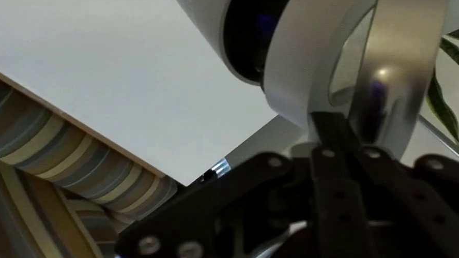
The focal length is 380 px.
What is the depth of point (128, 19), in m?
0.495
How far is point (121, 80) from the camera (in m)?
0.550
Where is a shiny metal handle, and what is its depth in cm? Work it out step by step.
Pixel: (406, 31)
Edge pixels: (372, 19), (441, 36)
Size in pixels = sqrt((441 - 372)^2 + (36 - 19)^2) = 71 px
Physical size: about 2.6 cm
Distance from the camera = focal length * physical size / size in pixels = 380 * 2.6 / 71 = 13.9 cm
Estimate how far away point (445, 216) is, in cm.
9.0
